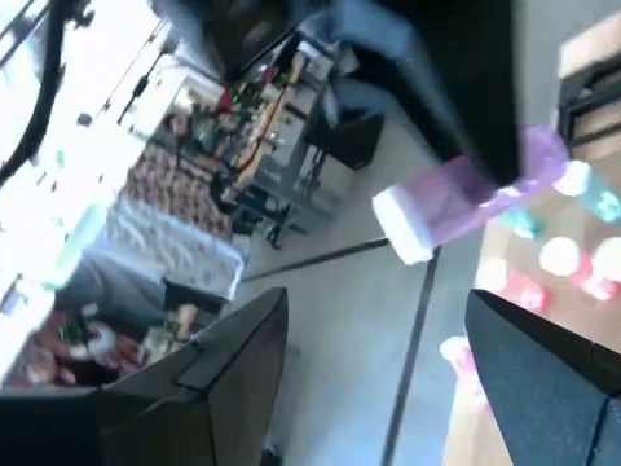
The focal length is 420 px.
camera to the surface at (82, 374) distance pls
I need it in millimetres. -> 3795 millimetres
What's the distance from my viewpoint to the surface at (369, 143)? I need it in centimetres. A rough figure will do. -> 352 centimetres
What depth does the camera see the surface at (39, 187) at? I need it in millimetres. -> 3845 millimetres
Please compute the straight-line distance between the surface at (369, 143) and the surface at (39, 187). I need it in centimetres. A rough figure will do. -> 290 centimetres
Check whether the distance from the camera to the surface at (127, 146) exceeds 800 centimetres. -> no
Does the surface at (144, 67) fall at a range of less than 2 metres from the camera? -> no
